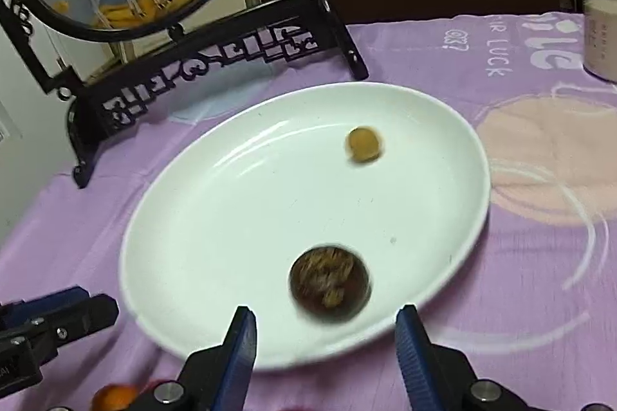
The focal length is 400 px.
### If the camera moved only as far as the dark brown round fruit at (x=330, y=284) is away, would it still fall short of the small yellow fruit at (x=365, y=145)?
yes

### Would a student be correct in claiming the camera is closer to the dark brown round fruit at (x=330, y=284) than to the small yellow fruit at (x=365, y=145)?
yes

